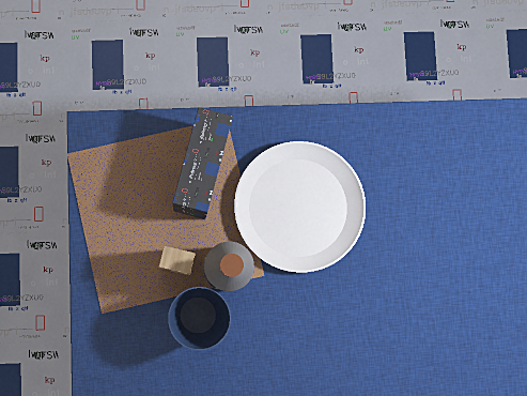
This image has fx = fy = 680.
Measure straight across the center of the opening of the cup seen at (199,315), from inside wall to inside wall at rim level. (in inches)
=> About 3.2 inches
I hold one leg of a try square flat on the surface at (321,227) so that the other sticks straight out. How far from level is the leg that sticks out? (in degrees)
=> About 90 degrees
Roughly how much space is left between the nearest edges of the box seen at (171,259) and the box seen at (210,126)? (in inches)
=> About 2.3 inches
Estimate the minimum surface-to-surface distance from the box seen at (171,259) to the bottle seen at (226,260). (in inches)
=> About 0.6 inches
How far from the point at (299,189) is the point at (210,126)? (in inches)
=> About 7.5 inches
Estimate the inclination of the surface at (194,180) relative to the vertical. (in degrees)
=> About 90 degrees
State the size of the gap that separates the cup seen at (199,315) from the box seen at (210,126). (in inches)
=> About 4.0 inches
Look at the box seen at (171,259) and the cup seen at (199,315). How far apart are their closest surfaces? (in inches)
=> About 0.7 inches
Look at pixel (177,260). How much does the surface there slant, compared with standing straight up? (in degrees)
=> About 90 degrees
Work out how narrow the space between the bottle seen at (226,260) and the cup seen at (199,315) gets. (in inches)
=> About 0.2 inches
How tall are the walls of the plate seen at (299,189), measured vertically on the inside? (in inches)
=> About 0.8 inches
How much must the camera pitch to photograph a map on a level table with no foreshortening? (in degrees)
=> About 10 degrees
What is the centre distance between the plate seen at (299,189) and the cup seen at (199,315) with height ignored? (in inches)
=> About 8.8 inches
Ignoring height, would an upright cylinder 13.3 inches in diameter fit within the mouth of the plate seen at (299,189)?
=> No
